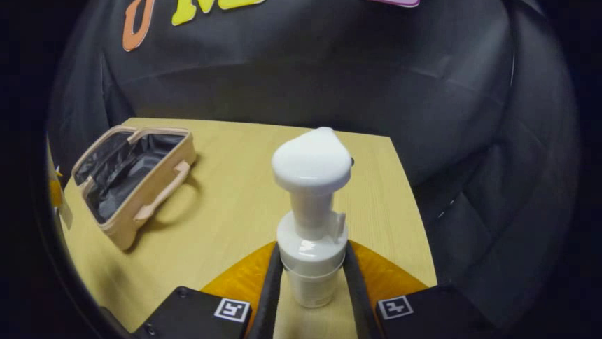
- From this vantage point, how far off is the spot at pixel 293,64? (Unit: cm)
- That's 54.5 cm.
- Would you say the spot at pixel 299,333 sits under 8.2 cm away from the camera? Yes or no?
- no
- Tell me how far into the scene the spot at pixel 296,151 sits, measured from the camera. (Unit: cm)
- The camera is 9.4 cm from the spot at pixel 296,151.
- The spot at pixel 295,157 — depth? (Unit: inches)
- Estimated at 3.6 in.
